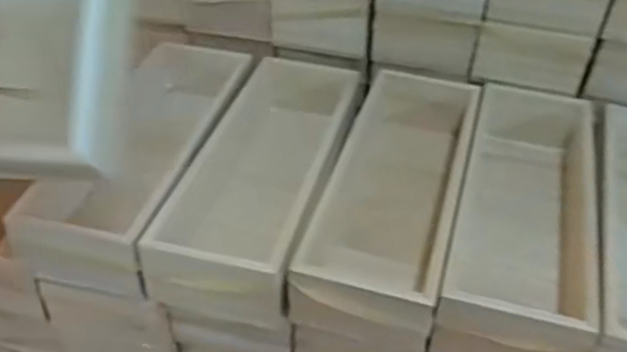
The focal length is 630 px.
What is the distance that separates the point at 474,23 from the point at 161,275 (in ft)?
1.205

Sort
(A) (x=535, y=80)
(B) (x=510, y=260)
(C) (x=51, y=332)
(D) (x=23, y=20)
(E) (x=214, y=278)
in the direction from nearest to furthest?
(D) (x=23, y=20), (E) (x=214, y=278), (B) (x=510, y=260), (C) (x=51, y=332), (A) (x=535, y=80)

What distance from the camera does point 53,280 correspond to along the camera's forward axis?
0.496m

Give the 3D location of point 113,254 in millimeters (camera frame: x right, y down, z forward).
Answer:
(-143, 56, 446)

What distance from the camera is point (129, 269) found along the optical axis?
1.493 ft

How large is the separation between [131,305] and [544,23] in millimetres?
436

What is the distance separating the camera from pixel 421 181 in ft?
1.953

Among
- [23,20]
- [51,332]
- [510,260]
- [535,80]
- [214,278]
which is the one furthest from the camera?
[535,80]

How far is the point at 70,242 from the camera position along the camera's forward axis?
450mm

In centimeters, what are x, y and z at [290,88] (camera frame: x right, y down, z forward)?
(-2.4, -9.0, 63.9)

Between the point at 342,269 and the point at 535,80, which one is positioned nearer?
the point at 342,269

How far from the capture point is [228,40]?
70.0cm

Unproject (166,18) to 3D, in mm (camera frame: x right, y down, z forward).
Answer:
(-159, -171, 679)

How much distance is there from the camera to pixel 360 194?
565mm

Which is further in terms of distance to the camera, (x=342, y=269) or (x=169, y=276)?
(x=342, y=269)

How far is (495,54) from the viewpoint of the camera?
1.990 ft

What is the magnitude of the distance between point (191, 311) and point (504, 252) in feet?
0.823

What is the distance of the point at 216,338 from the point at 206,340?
0.011m

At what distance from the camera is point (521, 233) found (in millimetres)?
528

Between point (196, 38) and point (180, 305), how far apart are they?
34.6 centimetres

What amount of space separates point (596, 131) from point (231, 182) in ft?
1.112

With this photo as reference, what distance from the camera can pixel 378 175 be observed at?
583 mm

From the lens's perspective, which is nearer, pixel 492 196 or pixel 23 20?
pixel 23 20
